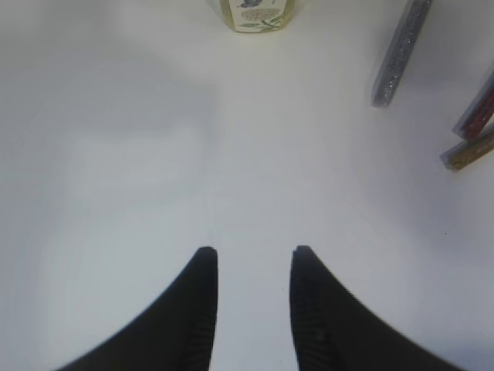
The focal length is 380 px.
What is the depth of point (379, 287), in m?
0.342
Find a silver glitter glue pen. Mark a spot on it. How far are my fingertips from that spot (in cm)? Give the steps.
Where the fingertips would meet: pixel (255, 284), depth ≈ 12.0 cm
Silver glitter glue pen: pixel (381, 85), depth ≈ 32.9 cm
Ahead = object depth - fingertip depth = 32.9 - 12.0 = 20.9 cm
Right of the fingertips ≈ 11.3 cm
Down from the fingertips ≈ -11.0 cm
Straight-line distance = √(ahead² + right² + down²) = √(20.9² + 11.3² + (-11.0)²) = 26.2 cm
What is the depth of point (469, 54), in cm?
33.1
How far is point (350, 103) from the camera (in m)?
0.335
